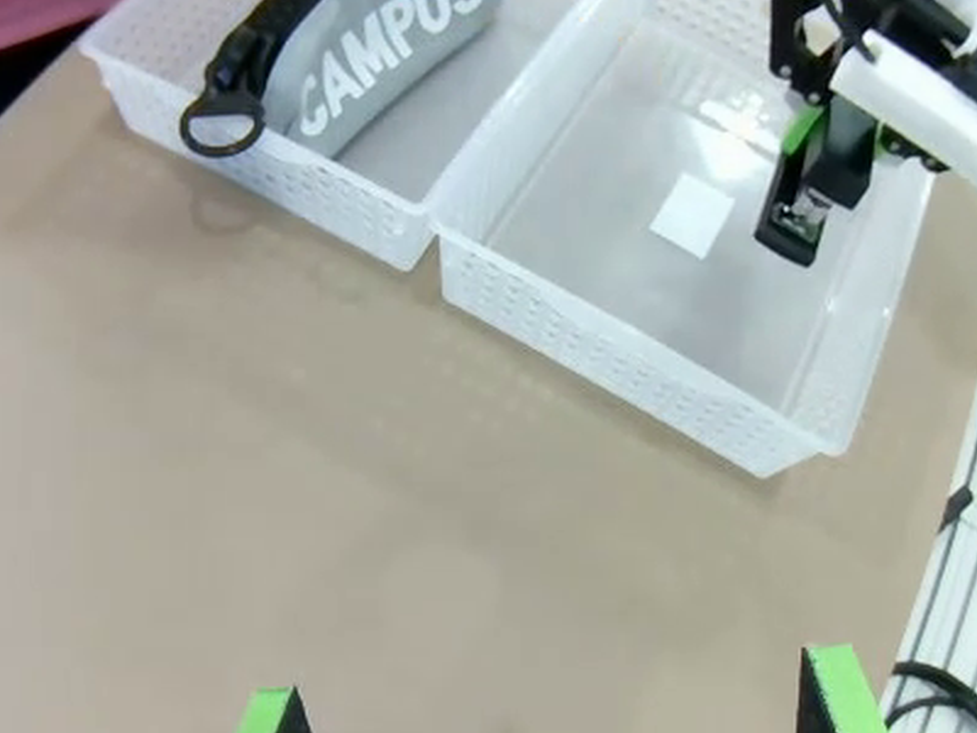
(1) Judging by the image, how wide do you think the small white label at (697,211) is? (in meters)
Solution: It's about 0.034 meters across.
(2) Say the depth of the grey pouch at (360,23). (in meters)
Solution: About 0.442 meters from the camera.
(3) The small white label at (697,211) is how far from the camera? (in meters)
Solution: About 0.490 meters.
